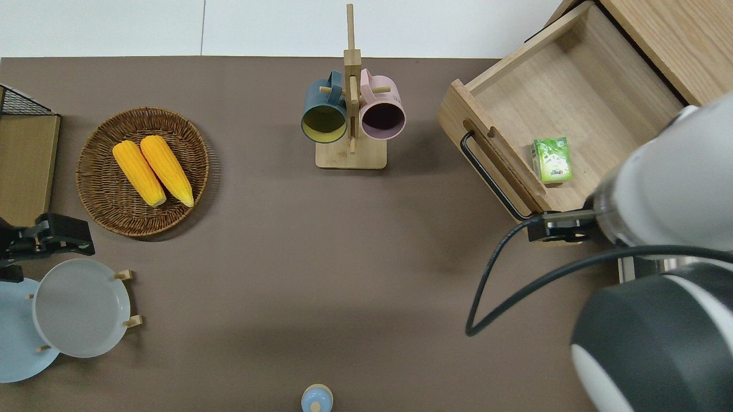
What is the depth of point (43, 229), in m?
0.426
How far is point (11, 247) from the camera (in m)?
0.421
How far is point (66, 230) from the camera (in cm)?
44.8
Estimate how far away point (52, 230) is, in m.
0.428
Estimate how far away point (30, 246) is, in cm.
43.5
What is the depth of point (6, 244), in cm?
40.4
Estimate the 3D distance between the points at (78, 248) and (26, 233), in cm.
6.1
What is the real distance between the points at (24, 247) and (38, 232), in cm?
2.4
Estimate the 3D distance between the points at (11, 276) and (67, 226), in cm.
12.8
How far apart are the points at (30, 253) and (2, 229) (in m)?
0.050
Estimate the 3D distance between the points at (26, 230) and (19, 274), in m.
0.127
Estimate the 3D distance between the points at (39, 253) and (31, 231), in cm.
3.3
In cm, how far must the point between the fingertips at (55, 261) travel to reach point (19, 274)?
4.3
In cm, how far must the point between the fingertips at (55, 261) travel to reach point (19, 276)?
4.3
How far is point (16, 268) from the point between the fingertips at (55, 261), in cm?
4.4
